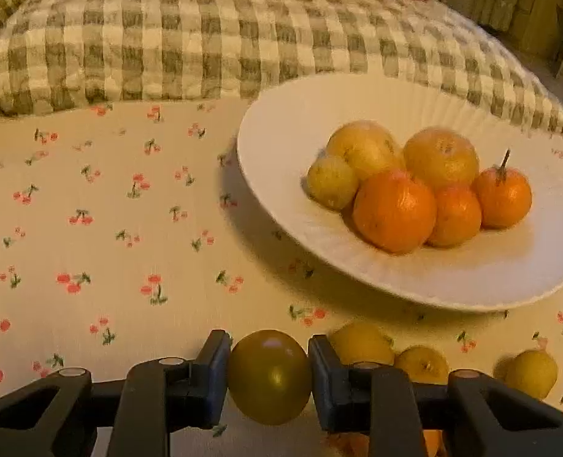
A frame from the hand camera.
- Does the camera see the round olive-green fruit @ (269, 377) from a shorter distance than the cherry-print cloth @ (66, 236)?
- Yes.
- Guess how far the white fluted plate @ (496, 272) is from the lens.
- 21.6 cm.
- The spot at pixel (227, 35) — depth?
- 32.7 cm.
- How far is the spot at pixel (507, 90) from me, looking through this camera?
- 39.6 cm.
